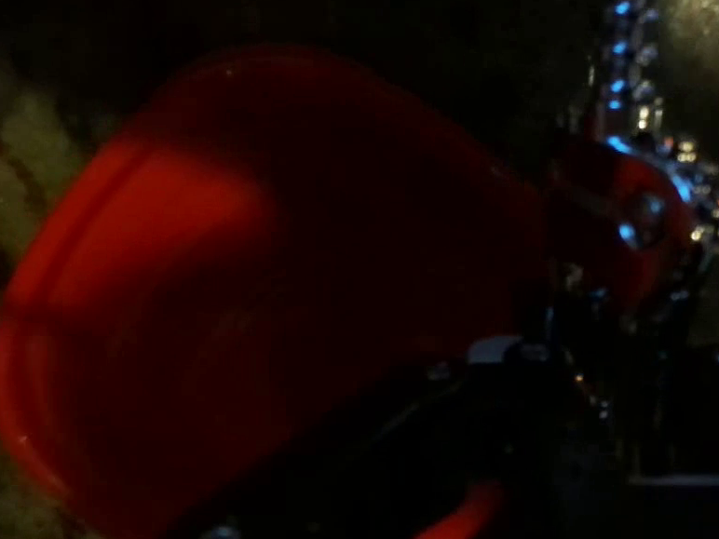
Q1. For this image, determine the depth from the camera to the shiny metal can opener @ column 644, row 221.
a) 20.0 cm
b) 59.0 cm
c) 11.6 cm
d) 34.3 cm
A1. c)

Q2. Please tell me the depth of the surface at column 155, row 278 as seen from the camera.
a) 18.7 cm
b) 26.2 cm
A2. a)

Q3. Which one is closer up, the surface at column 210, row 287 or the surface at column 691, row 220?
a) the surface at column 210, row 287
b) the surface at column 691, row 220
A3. b)

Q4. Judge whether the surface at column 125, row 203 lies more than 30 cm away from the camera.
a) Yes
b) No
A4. b)

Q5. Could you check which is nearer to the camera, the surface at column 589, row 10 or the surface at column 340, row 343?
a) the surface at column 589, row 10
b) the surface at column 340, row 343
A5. a)

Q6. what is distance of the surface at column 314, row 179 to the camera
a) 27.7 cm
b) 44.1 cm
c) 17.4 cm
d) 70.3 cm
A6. c)

